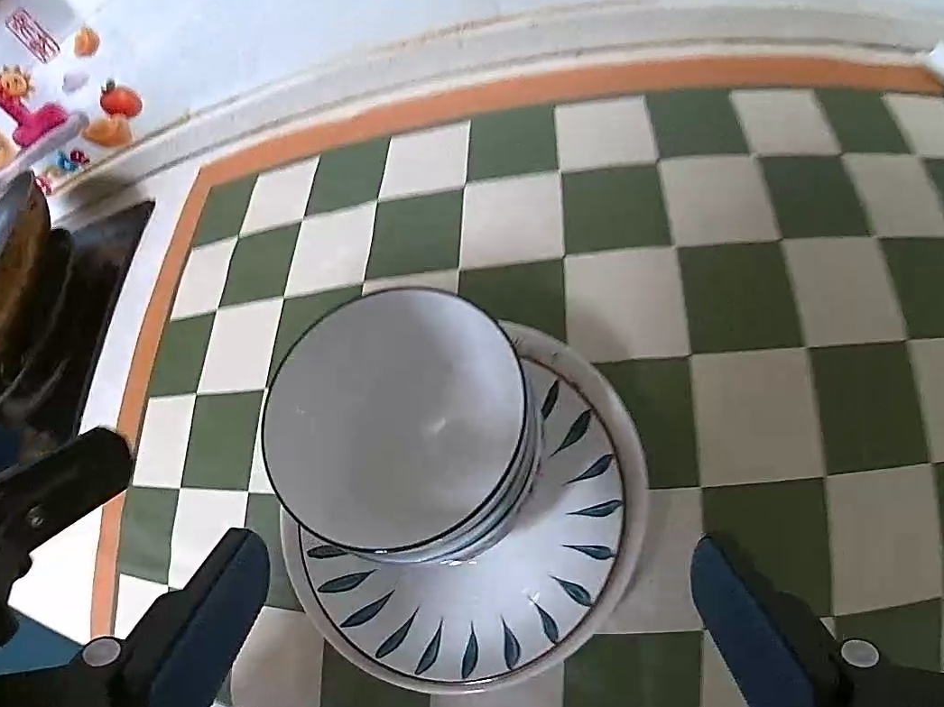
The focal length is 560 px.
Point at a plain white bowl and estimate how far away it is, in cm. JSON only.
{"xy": [369, 417], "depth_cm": 22.9}
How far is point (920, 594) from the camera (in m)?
0.218
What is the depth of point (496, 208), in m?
0.397
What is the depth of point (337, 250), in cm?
42.4
